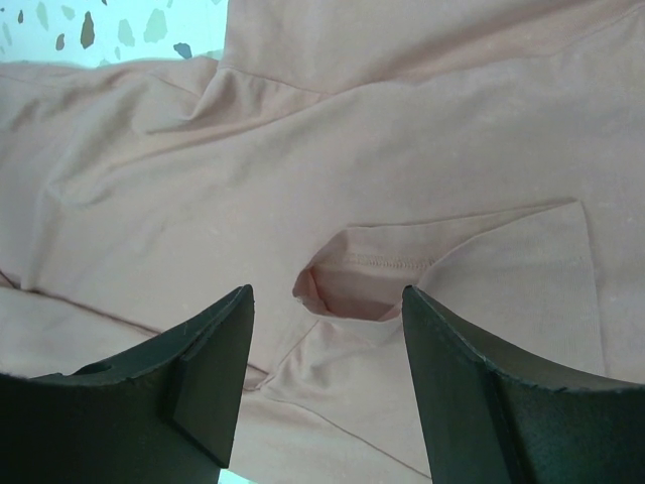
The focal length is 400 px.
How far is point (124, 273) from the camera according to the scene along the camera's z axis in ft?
1.082

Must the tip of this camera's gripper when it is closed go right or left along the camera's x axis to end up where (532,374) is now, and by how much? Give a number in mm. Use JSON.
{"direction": "right", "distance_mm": 37}

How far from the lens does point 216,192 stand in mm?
272

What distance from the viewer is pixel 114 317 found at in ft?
1.151

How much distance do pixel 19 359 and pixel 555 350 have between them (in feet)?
1.701

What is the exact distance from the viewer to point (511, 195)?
0.650ft

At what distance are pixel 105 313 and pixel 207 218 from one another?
15.8 centimetres

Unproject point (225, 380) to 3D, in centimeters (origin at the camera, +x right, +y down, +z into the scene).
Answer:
(-2.9, 3.6, 10.9)

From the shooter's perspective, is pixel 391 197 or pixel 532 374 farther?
pixel 391 197

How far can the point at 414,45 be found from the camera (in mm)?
200

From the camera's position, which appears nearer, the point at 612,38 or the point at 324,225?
the point at 612,38

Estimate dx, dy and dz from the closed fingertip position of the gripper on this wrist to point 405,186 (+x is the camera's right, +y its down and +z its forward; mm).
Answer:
(43, -52, 69)

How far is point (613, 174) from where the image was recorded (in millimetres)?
179

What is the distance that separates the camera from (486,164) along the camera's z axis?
20.0cm

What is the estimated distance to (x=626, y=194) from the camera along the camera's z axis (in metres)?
0.179

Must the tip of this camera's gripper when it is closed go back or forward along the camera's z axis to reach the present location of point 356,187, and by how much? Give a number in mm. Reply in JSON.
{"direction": "forward", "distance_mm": 81}

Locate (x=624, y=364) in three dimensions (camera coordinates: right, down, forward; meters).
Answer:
(0.146, 0.058, 0.195)

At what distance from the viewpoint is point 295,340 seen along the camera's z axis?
27.4cm

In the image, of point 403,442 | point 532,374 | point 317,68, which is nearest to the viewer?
point 532,374

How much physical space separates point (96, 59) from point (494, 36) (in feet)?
0.904

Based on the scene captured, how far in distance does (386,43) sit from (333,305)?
0.502 ft

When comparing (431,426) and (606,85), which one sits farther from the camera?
(606,85)

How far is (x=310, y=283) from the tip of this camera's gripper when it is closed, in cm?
10.0

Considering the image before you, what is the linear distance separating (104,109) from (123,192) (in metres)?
0.063

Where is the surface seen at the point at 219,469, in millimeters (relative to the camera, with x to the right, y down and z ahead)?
(-30, 59, 105)

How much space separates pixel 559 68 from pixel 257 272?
0.207m

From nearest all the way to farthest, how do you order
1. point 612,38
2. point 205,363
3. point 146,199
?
point 205,363 < point 612,38 < point 146,199
